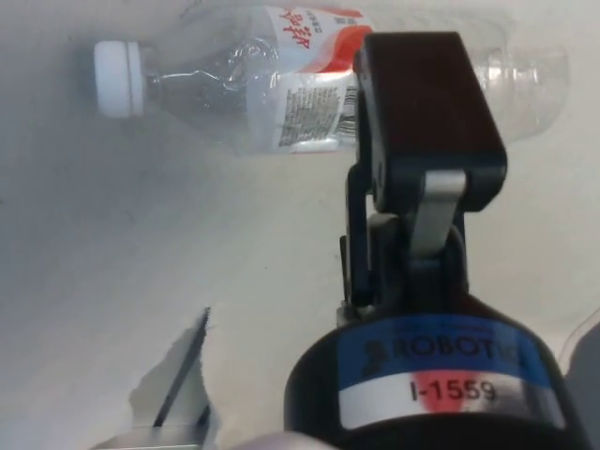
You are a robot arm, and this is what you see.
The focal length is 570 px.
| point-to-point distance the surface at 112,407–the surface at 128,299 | 5 in |
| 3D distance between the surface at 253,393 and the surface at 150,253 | 8 in |
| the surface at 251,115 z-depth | 10 in |
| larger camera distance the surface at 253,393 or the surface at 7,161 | the surface at 253,393 |
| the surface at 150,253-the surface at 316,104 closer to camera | the surface at 316,104 |
